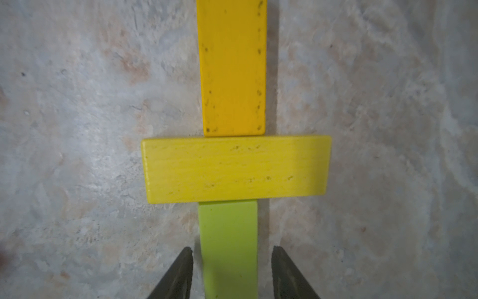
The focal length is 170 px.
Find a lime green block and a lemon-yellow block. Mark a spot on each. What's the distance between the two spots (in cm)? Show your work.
Lime green block: pixel (228, 219), depth ≈ 8.2 cm
Lemon-yellow block: pixel (228, 168), depth ≈ 8.3 cm
Difference across the image ≈ 2.3 cm
Depth difference = 8.3 - 8.2 = 0.1 cm
Distance = √(difference across the image² + depth difference²) = √(2.3² + 0.1²) = 2.3 cm
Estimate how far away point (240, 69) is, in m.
0.076
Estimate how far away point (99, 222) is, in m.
0.098
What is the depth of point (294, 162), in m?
0.086
